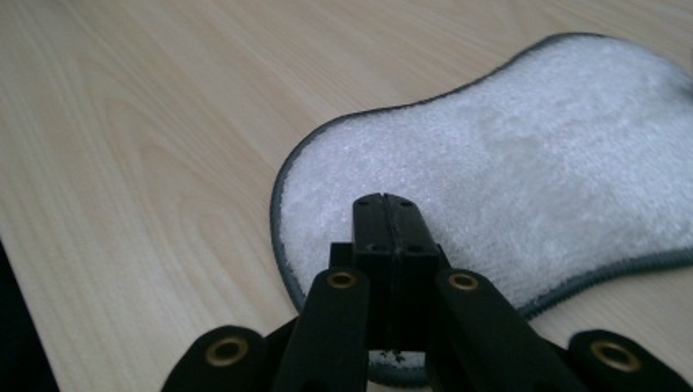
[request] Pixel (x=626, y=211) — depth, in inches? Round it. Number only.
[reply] 5
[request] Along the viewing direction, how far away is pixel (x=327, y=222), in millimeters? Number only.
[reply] 128
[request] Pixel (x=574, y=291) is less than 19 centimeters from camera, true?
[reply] yes
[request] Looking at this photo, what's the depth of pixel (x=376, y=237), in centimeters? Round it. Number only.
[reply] 8
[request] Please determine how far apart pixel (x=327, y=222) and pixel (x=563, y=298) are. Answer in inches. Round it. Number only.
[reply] 3
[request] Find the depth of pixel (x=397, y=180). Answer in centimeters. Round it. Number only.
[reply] 14
